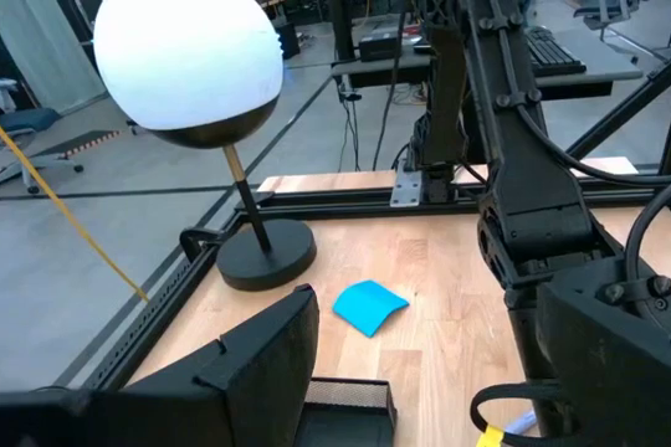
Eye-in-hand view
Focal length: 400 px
Check: the blue notepad lies to the left of the end effector? Write 1 for yes and 0 for no.
Answer:
1
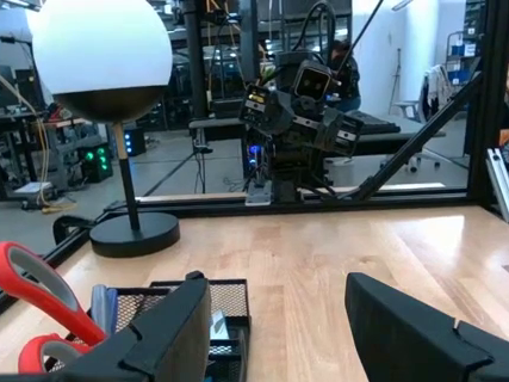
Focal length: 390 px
Check: the organizer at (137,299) lies to the left of the end effector? Write 1 for yes and 0 for no.
Answer:
1
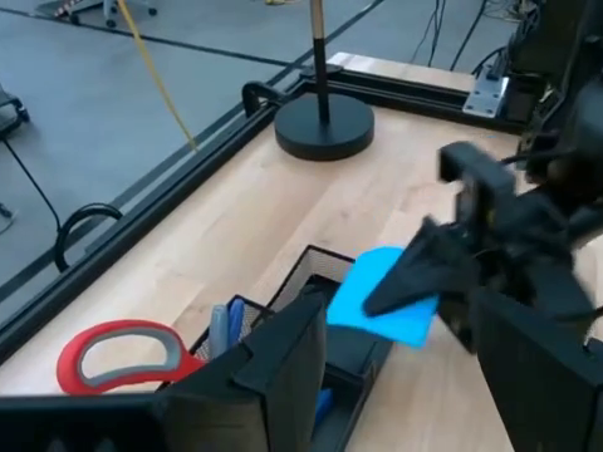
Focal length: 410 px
Check: the matt blue paper notepad lies to the left of the end effector? Write 1 for yes and 0 for no.
Answer:
0
